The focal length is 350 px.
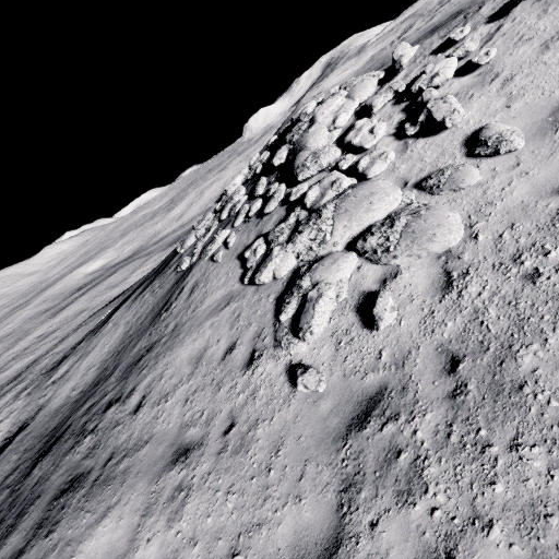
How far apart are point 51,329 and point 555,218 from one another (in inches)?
3642

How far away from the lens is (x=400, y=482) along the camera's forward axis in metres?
3.89

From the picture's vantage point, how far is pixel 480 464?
348cm

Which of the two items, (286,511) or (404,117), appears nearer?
(286,511)

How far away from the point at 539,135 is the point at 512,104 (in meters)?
1.28

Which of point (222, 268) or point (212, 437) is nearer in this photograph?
point (212, 437)

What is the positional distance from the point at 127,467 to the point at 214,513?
3414 millimetres

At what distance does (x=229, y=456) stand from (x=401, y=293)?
158 inches

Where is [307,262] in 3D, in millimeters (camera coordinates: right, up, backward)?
(662, 391, -8061)

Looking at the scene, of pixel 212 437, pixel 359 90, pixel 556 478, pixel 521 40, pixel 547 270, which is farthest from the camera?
pixel 359 90

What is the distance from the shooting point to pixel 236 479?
553cm

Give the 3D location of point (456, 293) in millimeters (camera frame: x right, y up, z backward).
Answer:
(2632, -201, -5039)

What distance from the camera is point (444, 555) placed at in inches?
126

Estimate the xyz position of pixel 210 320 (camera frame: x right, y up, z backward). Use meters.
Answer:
(-1.92, -1.15, -9.91)

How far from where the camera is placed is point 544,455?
3.18 meters

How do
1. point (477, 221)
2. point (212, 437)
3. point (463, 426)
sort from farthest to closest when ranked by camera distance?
point (212, 437) → point (477, 221) → point (463, 426)

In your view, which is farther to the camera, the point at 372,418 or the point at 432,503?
the point at 372,418

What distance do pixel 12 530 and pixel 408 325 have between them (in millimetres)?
11219

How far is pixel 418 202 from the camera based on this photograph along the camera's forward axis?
21.3 ft

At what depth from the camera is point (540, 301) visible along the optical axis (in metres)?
4.17

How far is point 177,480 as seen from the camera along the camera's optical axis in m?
6.44

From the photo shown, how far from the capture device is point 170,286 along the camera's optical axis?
1587 centimetres

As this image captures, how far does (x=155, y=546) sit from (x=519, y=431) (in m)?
5.68
